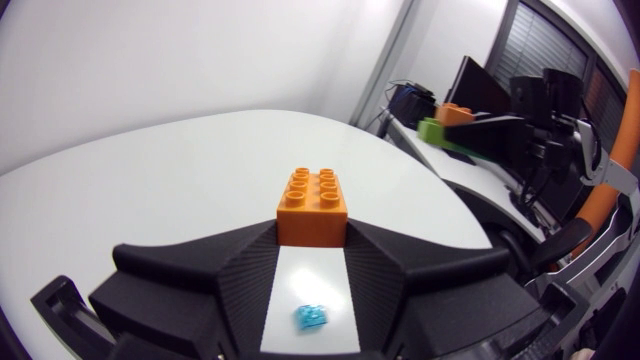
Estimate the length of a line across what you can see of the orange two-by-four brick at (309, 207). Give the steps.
Physical size ≈ 3.1 cm
Edge pixels: (278, 207), (345, 207)
Apparent size = 345 - 278 = 67 px
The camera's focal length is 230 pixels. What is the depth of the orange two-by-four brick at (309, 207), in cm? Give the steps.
Depth = focal length × physical size / apparent size = 230 × 3.1 / 67 = 10.6 cm
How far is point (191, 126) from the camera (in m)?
0.533
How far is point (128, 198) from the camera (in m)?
0.294
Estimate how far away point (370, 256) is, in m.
0.065
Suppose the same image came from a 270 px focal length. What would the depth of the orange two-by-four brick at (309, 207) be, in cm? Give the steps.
Depth = focal length × physical size / apparent size = 270 × 3.1 / 67 = 12.5 cm
